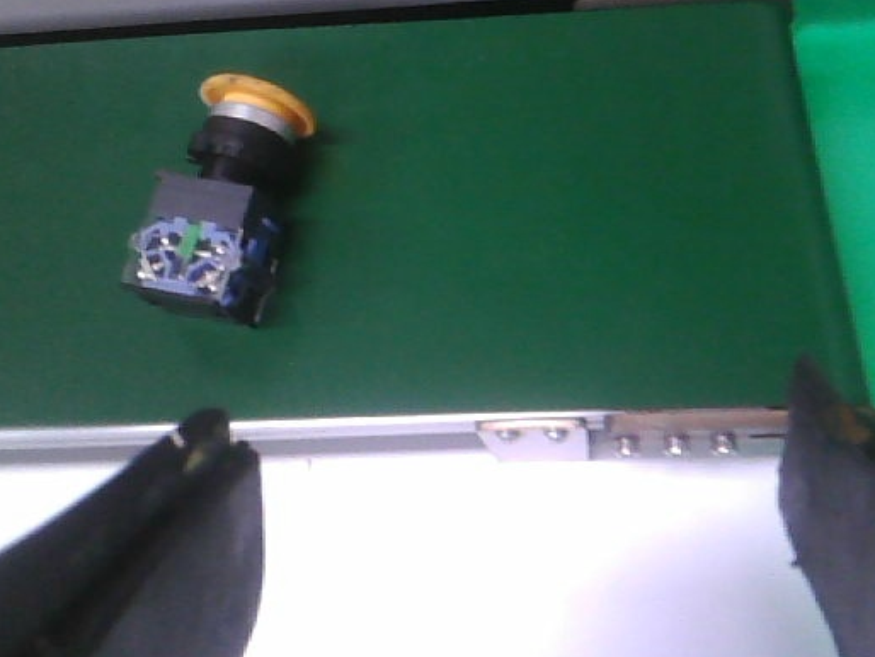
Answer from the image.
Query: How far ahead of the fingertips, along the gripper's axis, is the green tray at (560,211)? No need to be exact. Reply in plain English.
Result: Approx. 0.17 metres.
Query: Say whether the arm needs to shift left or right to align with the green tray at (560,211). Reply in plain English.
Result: My answer: right.
